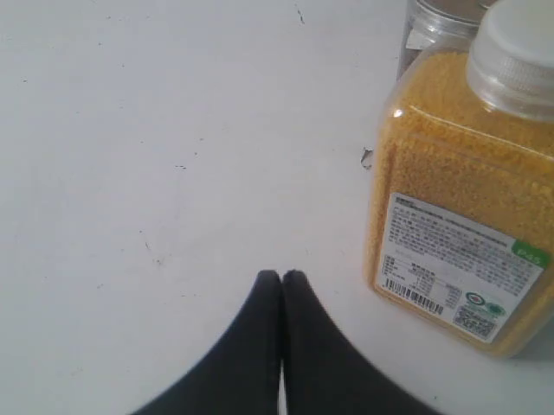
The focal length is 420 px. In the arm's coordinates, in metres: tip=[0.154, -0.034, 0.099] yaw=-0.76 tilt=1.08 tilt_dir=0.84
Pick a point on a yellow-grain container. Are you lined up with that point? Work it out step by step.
Yellow-grain container: at (459, 217)
Spot straight below the gripper: (292, 409)
Offset right in the picture ~ 0.062 m
Offset up in the picture ~ 0.037 m
Picture right, in the arm's axes = (cos(yaw), sin(yaw)) = (cos(-0.76), sin(-0.76)) = (0.725, -0.689)
Picture up, in the arm's axes = (-sin(yaw), cos(yaw)) = (0.689, 0.725)
Move = offset right * picture right + offset up * picture up = 0.062 * (0.725, -0.689) + 0.037 * (0.689, 0.725) = (0.070, -0.016) m
Goal = tip + move = (0.154, -0.034) + (0.070, -0.016) = (0.224, -0.050) m
Distance to move = sqrt(0.070**2 + (-0.016)**2) = 0.072 m
Lined up (within 0.02 m)? 0.072 >= 0.02, so no
